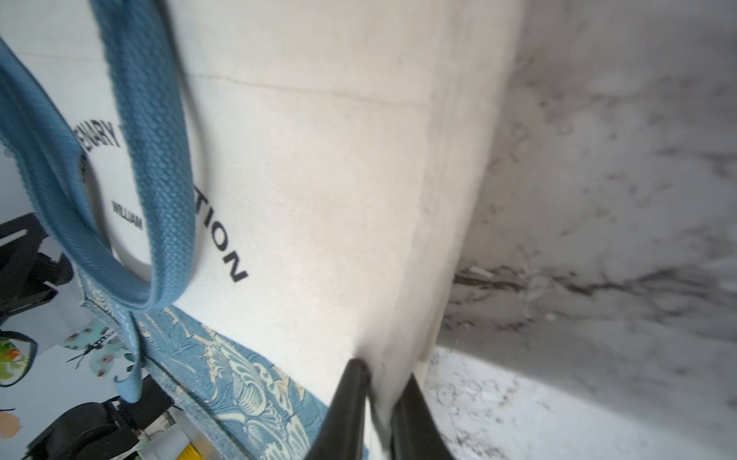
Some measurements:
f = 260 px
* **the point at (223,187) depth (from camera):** 10 cm
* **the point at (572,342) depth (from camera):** 7 cm
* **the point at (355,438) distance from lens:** 6 cm
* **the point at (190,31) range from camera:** 7 cm
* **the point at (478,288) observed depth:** 8 cm
